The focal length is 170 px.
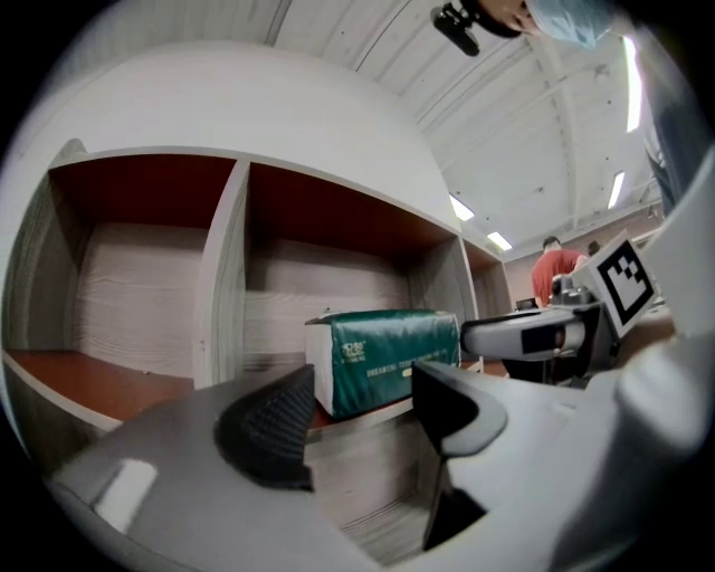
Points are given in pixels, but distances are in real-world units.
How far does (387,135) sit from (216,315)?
77.5 cm

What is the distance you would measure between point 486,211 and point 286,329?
3.469m

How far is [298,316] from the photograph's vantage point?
230 millimetres

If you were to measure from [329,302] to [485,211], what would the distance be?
337.4 centimetres

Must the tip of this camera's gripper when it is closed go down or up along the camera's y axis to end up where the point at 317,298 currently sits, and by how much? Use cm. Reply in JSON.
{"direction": "up", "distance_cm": 3.2}

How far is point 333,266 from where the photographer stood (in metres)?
0.278

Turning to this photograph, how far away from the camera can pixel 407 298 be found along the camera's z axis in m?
0.341

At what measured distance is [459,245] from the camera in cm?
25.0

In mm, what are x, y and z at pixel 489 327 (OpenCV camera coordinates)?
(107, 36, 116)

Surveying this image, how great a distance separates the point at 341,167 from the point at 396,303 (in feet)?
1.098

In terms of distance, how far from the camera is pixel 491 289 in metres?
0.396

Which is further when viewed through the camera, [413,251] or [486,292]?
[486,292]

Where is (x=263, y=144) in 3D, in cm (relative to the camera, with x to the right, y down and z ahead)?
(-20.0, -29.0, 26.1)

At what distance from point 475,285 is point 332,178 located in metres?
0.480

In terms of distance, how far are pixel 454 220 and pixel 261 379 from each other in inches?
28.40

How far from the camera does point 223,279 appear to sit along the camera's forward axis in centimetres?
10.1

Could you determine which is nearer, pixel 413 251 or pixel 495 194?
pixel 413 251

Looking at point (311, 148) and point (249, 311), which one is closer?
point (249, 311)

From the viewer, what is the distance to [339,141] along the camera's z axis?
1.229 feet

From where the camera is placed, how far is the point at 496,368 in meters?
0.310

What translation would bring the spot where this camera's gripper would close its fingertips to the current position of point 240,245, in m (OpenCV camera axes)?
(-0.126, -0.092, 0.035)

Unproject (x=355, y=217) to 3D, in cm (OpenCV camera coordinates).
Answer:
(-0.5, -8.6, 20.7)

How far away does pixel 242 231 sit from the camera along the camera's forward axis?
0.477 feet

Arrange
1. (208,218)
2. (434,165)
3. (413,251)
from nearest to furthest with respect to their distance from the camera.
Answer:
(208,218)
(413,251)
(434,165)

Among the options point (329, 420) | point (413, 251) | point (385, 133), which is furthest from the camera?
point (385, 133)

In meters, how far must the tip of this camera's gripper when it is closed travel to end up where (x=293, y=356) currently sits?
0.149

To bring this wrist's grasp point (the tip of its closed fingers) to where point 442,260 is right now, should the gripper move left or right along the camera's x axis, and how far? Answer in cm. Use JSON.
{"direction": "right", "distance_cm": 13.9}
